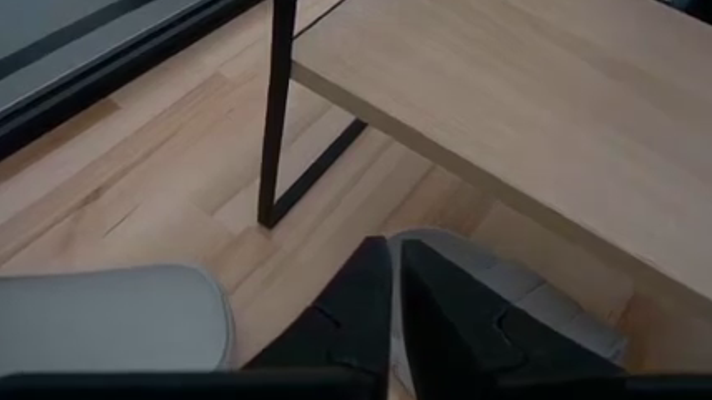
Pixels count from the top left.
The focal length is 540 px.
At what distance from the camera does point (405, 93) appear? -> around 23.9 centimetres
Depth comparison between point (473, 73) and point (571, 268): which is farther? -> point (571, 268)
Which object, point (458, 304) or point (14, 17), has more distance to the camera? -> point (14, 17)
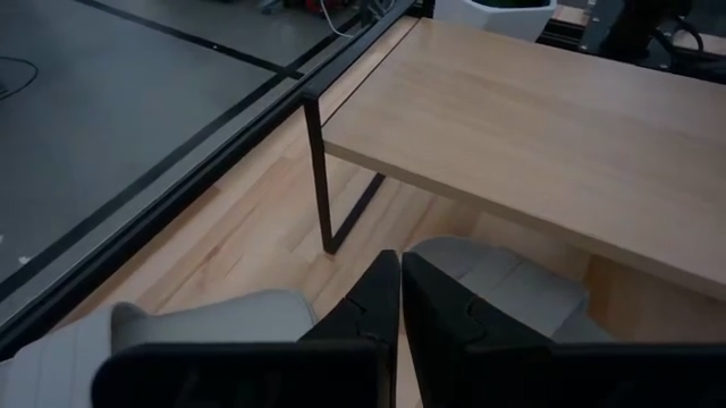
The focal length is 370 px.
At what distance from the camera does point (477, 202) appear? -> around 22.0 centimetres
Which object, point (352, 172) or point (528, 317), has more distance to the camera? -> point (352, 172)
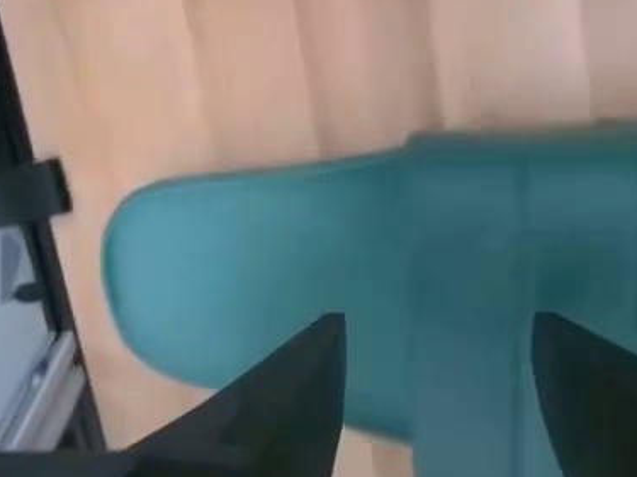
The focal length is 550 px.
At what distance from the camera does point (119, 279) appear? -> around 23.7 centimetres
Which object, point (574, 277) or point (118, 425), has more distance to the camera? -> point (118, 425)
